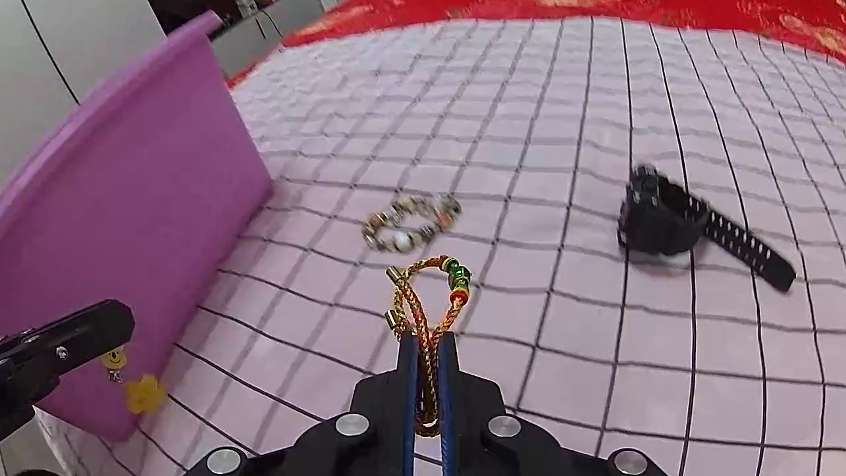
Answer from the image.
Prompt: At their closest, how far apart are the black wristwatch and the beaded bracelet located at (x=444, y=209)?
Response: approximately 0.122 m

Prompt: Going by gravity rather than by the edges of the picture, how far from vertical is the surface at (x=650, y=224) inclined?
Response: approximately 15 deg

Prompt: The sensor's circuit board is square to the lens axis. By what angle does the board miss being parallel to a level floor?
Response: approximately 45 deg

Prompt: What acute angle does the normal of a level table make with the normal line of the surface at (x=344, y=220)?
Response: approximately 0 deg

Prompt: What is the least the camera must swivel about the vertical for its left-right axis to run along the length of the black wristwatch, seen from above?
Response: approximately 21 deg

